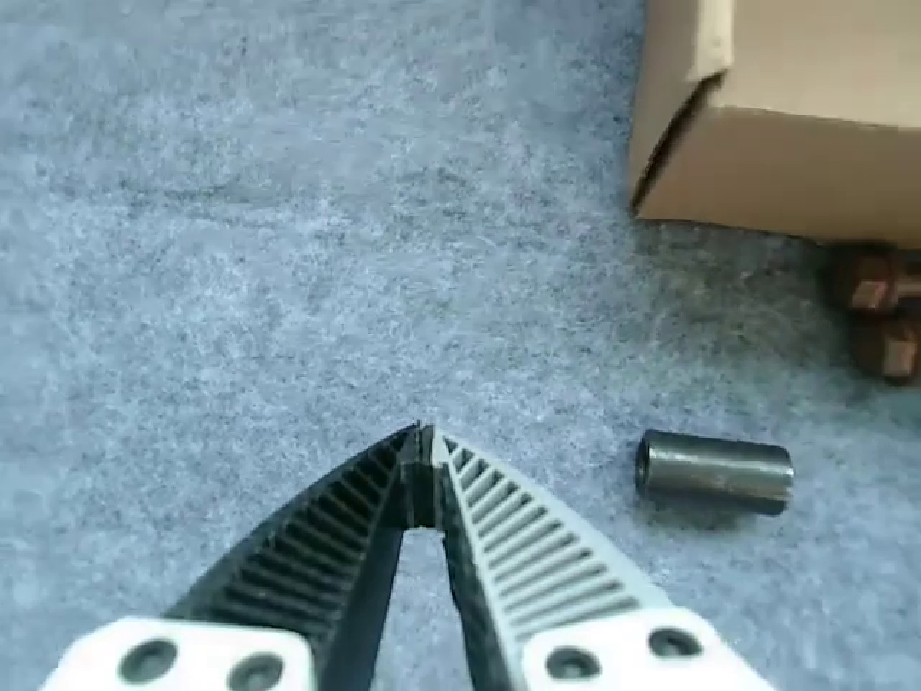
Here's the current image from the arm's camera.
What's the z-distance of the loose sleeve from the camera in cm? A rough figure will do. Close to 16 cm.
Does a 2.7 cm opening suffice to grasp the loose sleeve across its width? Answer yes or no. Yes.
